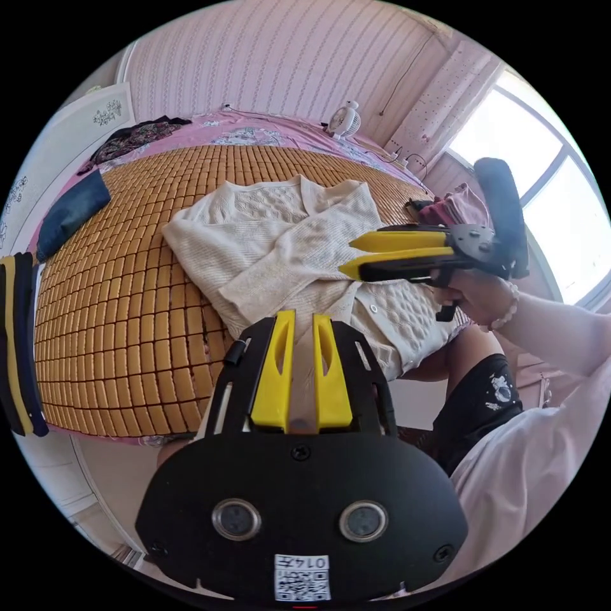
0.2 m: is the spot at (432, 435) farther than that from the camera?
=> yes
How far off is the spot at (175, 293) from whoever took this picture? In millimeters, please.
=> 252 mm
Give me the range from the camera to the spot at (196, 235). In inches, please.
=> 11.4 in
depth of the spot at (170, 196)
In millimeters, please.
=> 331 mm
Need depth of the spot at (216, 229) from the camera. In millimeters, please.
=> 311 mm
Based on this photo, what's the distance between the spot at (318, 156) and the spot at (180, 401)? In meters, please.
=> 1.028 m
